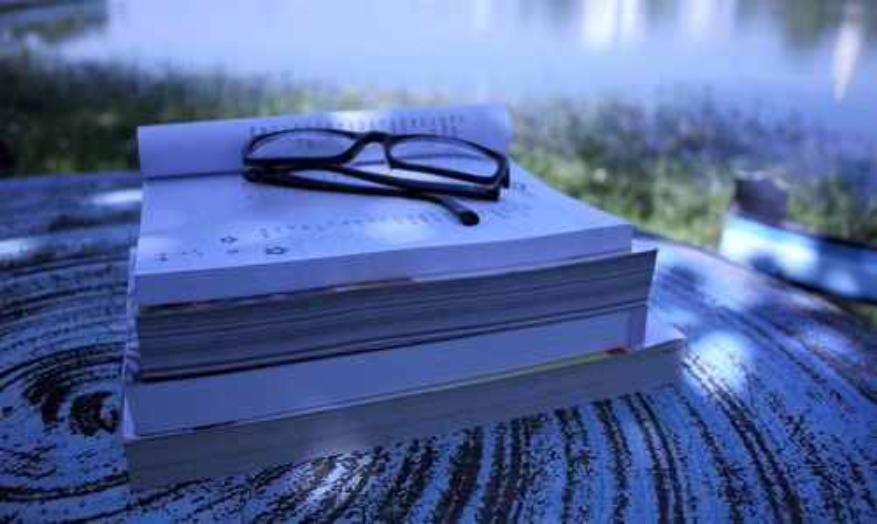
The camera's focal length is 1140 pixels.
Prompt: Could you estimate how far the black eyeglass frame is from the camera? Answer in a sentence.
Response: The distance from the camera to the black eyeglass frame is 61.2 cm.

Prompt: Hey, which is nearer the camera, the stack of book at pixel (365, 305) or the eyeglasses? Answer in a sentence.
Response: The stack of book at pixel (365, 305) and the eyeglasses differ in depth, and the closer of them is the stack of book.

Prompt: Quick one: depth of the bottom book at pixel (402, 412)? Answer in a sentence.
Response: The bottom book at pixel (402, 412) is at a depth of 49.7 cm.

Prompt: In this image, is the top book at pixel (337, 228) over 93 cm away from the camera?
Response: no

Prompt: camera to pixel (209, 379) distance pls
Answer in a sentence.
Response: The range from the camera to pixel (209, 379) is 45.8 cm.

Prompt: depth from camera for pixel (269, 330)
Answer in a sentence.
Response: Pixel (269, 330) is at a depth of 45.8 cm.

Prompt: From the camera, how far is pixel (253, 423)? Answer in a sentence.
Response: Along the camera's viewing axis, pixel (253, 423) is 46.9 cm out.

